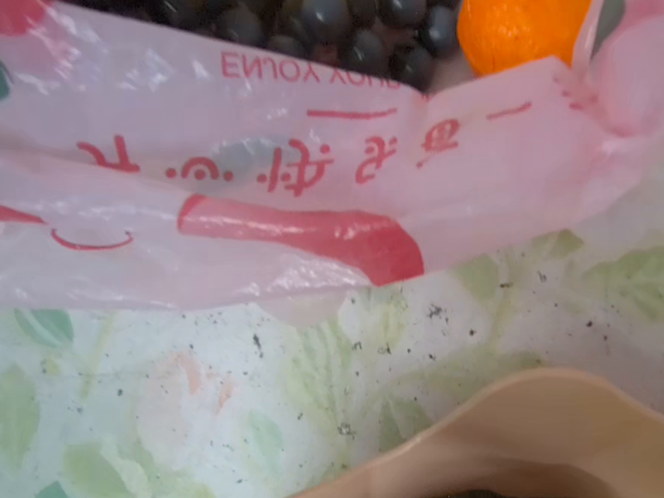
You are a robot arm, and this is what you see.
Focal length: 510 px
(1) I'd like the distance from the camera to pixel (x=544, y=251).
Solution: Estimated at 19.5 cm.
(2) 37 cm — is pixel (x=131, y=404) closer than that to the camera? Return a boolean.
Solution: True
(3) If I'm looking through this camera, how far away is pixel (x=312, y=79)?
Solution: It's about 15.2 cm away.
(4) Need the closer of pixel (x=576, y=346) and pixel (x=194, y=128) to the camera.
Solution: Pixel (x=194, y=128) is nearer.
